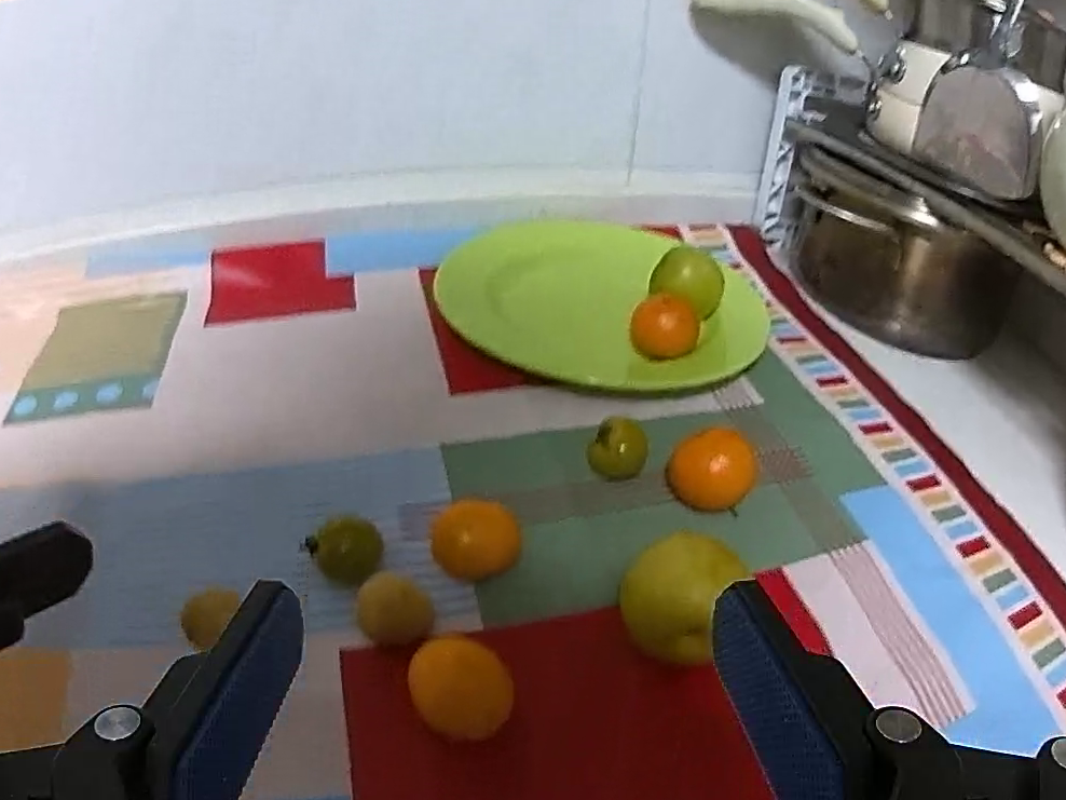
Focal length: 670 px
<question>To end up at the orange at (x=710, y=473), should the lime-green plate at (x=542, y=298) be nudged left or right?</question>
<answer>Right.</answer>
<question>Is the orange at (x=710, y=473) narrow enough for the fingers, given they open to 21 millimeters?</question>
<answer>No.</answer>
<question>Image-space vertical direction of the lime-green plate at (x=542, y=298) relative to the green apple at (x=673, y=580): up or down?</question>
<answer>Up.</answer>
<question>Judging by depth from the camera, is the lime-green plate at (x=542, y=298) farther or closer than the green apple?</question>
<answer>Farther.</answer>
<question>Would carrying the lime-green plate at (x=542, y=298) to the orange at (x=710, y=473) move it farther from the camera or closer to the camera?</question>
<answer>Closer.</answer>
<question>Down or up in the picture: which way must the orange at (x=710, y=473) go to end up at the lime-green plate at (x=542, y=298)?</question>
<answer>Up.</answer>
